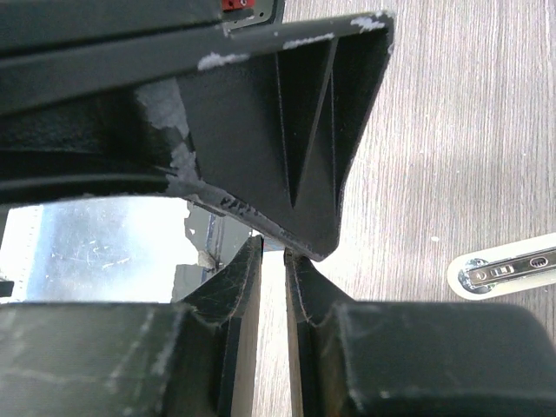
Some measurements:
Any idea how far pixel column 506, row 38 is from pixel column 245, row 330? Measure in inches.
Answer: approx 13.6 in
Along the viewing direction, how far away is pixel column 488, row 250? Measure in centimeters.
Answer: 27.3 cm, roughly.
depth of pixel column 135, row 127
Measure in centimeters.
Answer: Approximately 5.3 cm.
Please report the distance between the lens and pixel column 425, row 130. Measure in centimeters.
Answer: 31.4 cm from the camera.
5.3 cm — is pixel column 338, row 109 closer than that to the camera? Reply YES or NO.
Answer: NO
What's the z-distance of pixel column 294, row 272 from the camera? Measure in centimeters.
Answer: Pixel column 294, row 272 sits about 10.5 cm away.
